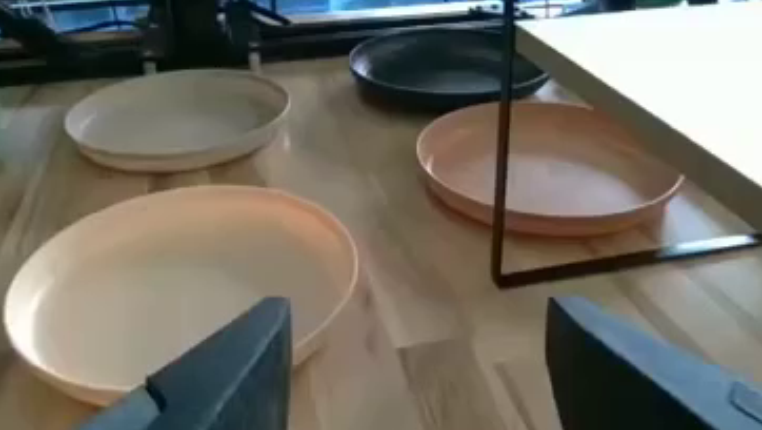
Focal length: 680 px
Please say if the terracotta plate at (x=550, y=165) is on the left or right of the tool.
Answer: right
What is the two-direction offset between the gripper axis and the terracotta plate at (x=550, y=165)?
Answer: right by 13.0 cm and down by 9.8 cm
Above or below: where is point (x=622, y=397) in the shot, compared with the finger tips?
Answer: below
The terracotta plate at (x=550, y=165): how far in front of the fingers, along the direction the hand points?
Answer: 39.9 cm
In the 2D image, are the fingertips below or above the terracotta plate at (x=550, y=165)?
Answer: below
